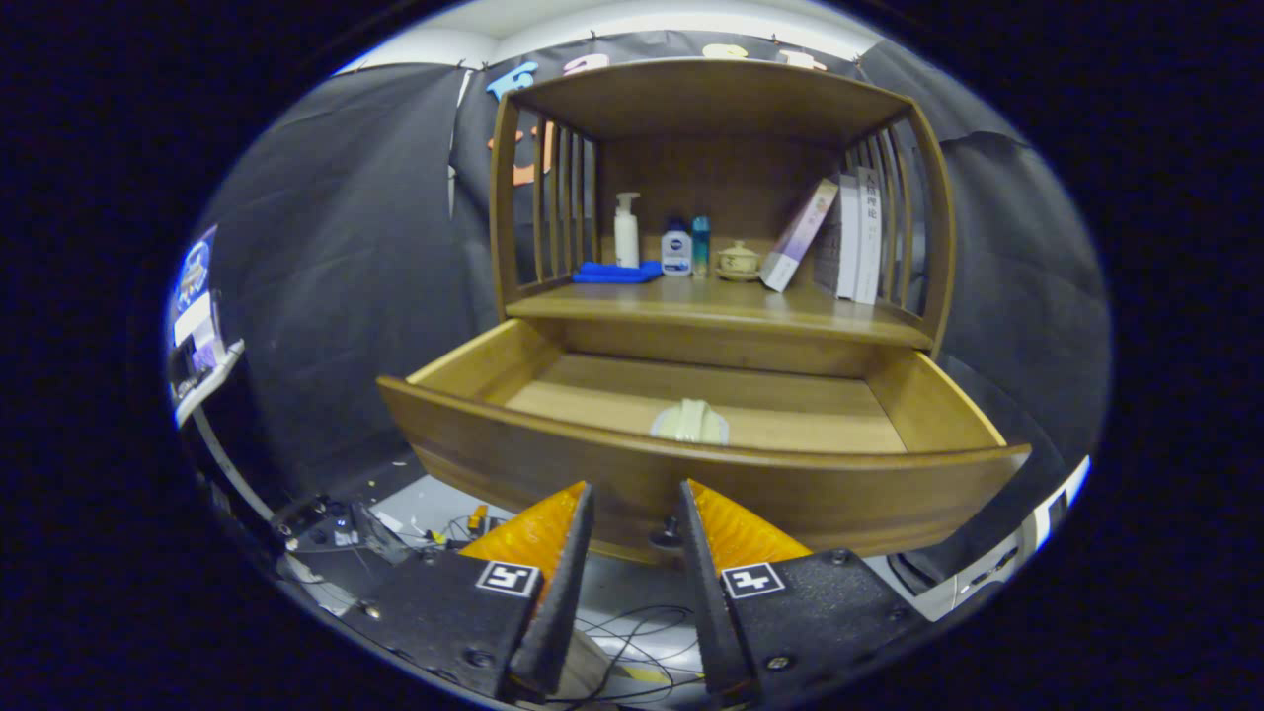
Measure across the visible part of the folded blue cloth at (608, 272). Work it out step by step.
Actual size: about 16.4 cm
Edge pixels: (575, 273), (662, 272)
Size in the image = sqrt((662 - 575)^2 + (273 - 272)^2) = 87 px
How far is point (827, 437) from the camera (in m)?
0.297
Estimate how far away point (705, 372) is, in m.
0.447
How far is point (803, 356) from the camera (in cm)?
41.4
